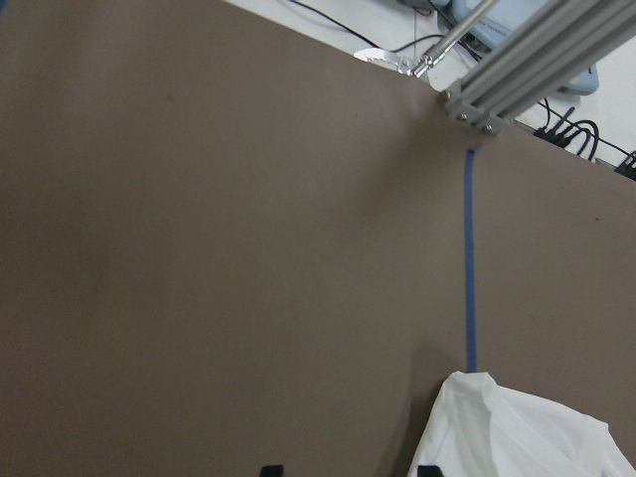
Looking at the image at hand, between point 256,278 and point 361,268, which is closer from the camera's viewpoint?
point 256,278

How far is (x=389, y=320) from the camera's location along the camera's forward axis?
350 mm

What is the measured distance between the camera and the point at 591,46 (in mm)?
359

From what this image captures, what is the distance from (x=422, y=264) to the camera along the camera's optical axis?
38.1 centimetres

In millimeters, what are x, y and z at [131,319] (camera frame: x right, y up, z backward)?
(-111, -46, -274)

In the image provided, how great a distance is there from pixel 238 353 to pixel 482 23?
2.062 feet

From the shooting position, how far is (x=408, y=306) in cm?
36.2

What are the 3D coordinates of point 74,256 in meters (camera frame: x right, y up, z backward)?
(-0.144, -0.009, -0.272)

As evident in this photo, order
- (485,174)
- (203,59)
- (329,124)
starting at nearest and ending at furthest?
(203,59), (329,124), (485,174)

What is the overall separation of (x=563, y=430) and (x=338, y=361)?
21.8cm

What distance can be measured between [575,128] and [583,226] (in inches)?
8.34

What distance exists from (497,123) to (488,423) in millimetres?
279

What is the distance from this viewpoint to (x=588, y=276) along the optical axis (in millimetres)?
470

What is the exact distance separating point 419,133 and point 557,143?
29.5cm

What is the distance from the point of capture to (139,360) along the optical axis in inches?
10.59

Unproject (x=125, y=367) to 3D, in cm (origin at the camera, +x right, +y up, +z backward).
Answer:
(-11.0, -7.2, -26.5)

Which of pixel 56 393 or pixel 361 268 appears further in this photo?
pixel 361 268

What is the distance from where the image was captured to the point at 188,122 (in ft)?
1.095

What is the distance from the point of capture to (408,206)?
39.6cm

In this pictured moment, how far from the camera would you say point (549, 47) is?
14.57 inches

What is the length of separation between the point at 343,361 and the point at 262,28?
0.927ft

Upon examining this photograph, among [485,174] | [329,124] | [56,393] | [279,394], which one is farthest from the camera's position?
[485,174]

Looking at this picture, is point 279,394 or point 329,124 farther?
point 329,124
